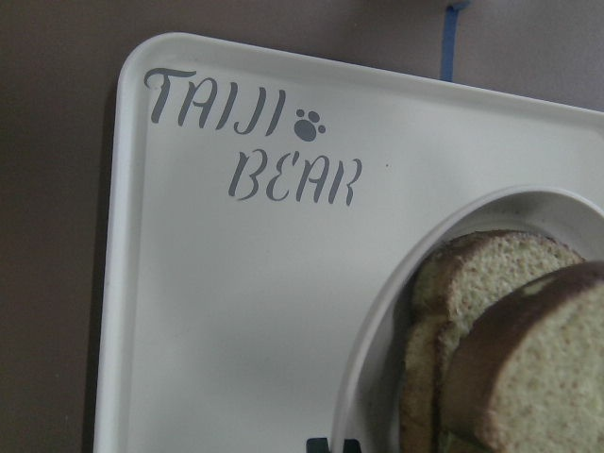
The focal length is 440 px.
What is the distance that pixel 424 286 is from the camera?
167 millimetres

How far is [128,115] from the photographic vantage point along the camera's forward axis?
23.4cm

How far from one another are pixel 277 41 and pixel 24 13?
136mm

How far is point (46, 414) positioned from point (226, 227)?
0.431 feet

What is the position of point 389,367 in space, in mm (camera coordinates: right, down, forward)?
(35, 55, 176)

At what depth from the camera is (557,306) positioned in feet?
0.447

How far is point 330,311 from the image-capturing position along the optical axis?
0.883ft

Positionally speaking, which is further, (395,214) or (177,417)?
(395,214)

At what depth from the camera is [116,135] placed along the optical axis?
0.231 metres

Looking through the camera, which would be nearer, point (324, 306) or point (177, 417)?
point (177, 417)

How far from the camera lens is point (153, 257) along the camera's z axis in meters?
0.239

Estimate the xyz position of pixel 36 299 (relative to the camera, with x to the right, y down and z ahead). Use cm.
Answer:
(-13.5, 3.6, 22.2)

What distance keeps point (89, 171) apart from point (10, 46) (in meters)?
0.073

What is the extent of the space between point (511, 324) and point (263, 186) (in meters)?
0.161

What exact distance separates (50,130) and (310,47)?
6.19 inches

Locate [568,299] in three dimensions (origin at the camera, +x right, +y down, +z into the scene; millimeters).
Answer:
(84, 22, 138)

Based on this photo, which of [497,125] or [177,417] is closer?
[177,417]

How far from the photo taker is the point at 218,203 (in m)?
0.251

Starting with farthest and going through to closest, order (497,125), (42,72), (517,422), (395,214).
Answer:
1. (497,125)
2. (395,214)
3. (42,72)
4. (517,422)

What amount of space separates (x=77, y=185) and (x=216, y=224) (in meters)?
0.074

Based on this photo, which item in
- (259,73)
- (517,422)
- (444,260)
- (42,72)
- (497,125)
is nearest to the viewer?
(517,422)

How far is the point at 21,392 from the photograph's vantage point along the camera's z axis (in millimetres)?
217

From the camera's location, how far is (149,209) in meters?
0.239
